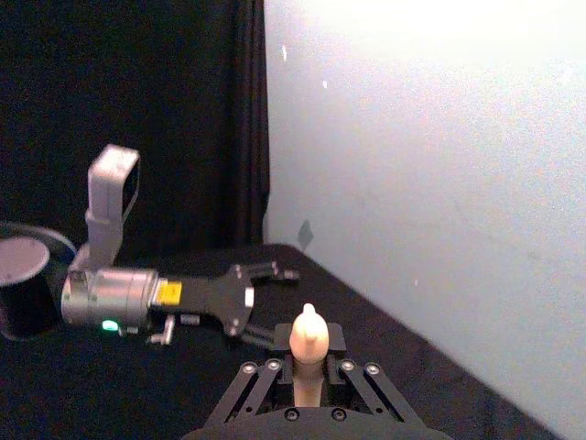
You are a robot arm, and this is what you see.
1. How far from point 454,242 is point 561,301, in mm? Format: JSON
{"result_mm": 136}
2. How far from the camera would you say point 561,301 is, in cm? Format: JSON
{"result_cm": 36.9}
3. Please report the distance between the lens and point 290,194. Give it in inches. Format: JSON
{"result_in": 34.7}
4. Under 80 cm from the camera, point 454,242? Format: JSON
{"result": true}
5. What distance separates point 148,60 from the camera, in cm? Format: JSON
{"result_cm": 83.4}
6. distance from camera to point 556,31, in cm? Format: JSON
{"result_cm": 34.7}
